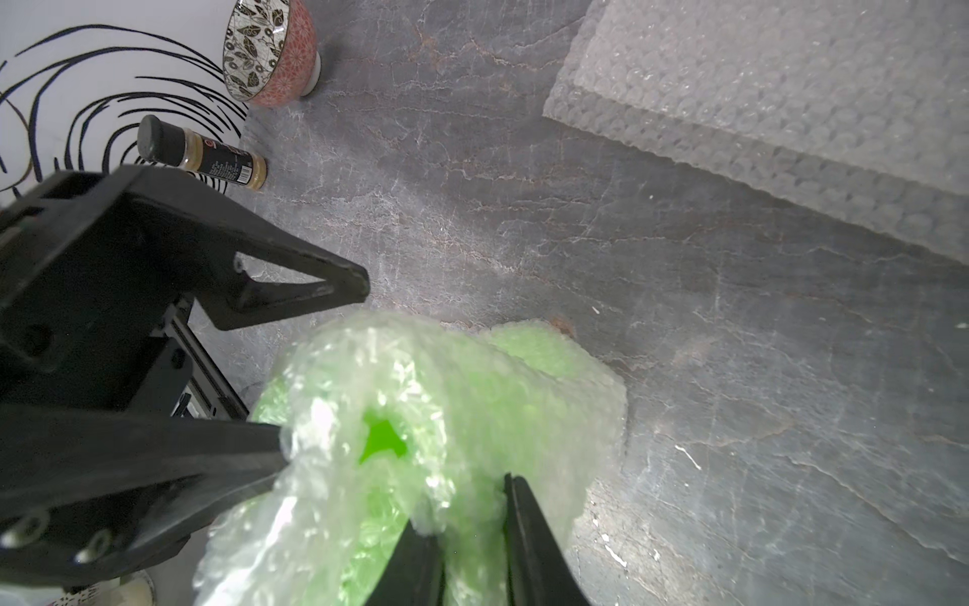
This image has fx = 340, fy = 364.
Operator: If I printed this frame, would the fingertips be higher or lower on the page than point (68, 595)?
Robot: higher
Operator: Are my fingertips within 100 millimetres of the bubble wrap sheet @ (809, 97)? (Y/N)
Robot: N
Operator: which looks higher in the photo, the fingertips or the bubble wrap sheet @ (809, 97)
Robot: the bubble wrap sheet @ (809, 97)
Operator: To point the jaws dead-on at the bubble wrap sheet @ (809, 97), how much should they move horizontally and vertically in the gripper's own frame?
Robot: right: 164 millimetres; up: 98 millimetres
